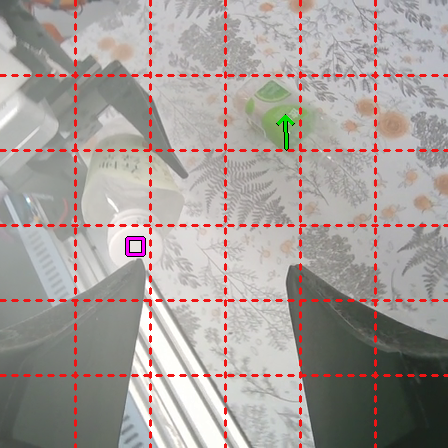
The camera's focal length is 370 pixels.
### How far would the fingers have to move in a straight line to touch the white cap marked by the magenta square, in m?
0.062

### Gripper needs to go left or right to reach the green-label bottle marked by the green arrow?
right

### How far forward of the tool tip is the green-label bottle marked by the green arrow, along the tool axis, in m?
0.317

